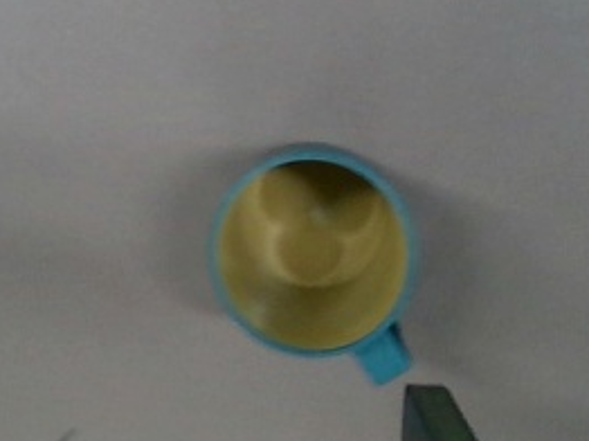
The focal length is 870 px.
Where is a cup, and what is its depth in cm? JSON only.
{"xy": [311, 241], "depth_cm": 44.2}
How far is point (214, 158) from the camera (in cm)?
45.1
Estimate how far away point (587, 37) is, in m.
0.42
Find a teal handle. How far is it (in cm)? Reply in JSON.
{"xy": [385, 358], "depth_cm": 40.0}
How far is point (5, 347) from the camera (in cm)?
47.1
